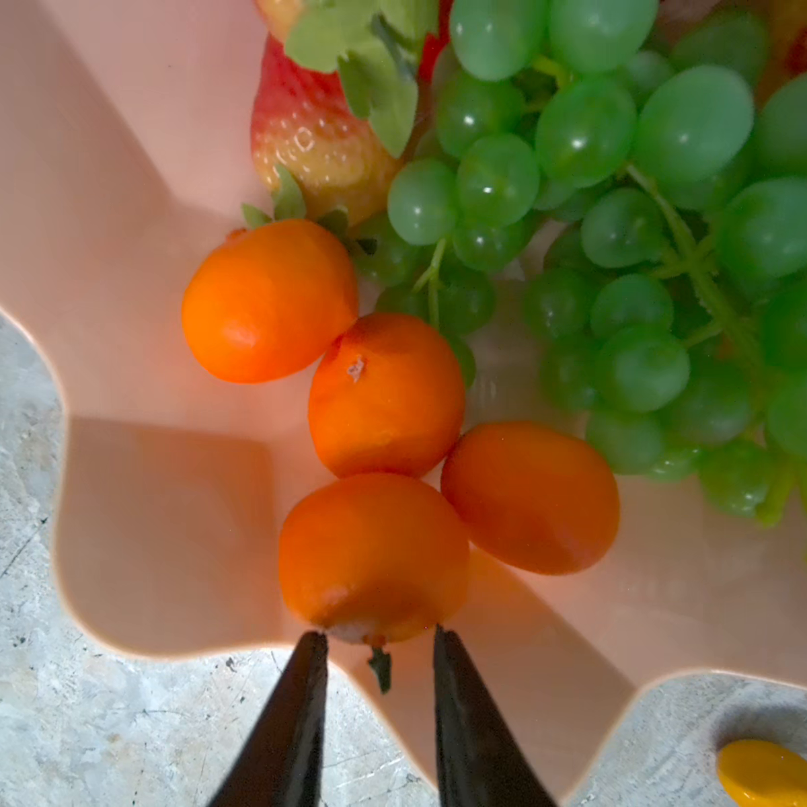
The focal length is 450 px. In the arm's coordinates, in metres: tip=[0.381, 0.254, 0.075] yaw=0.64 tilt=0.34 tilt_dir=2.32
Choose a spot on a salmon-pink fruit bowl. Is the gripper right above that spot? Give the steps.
Salmon-pink fruit bowl: pixel (26, 175)
Where the gripper would land: (371, 656)
Offset right in the image ≈ -0.074 m
Offset up in the image ≈ 0.095 m
Image right, in the arm's axes = (cos(yaw), sin(yaw)) = (cos(0.64), sin(0.64)) = (0.802, 0.597)
Image up, in the arm's axes = (-sin(yaw), cos(yaw)) = (-0.597, 0.802)
Move = offset right · image right + offset up · image up = -0.074 · (0.802, 0.597) + 0.095 · (-0.597, 0.802) = (-0.116, 0.032) m
New position = tip + move = (0.381, 0.254) + (-0.116, 0.032) = (0.265, 0.286) m
Length of the move = √((-0.116)² + 0.032²) = 0.120 m
Lined up (within 0.02 m)? 0.120 ≥ 0.02, so no
